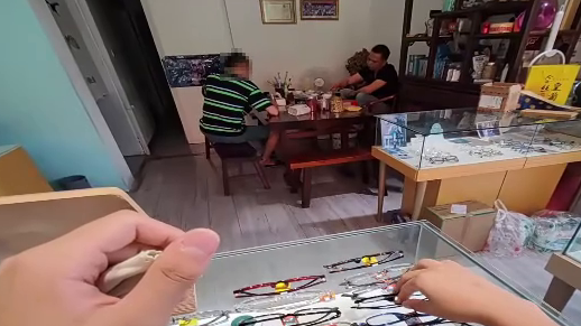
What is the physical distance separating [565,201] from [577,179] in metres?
0.18

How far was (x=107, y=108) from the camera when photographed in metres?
3.30

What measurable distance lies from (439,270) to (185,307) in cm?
36.1

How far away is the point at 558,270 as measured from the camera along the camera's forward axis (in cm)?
83.9

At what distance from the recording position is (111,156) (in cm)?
292.1

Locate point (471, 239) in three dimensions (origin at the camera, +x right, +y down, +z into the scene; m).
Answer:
(0.965, 0.535, 1.754)

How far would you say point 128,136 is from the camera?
3489 mm

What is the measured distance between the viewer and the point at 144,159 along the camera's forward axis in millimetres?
3971

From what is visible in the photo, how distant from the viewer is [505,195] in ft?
6.17

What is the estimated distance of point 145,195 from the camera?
2876 millimetres

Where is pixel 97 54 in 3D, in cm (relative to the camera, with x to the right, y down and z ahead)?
(-151.8, -104.1, 350.8)

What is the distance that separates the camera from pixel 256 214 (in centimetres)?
241.1

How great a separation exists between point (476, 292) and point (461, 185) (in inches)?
63.15

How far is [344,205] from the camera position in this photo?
2.46 meters

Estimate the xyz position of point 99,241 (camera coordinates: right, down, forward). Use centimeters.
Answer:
(-8.6, 4.8, 16.3)
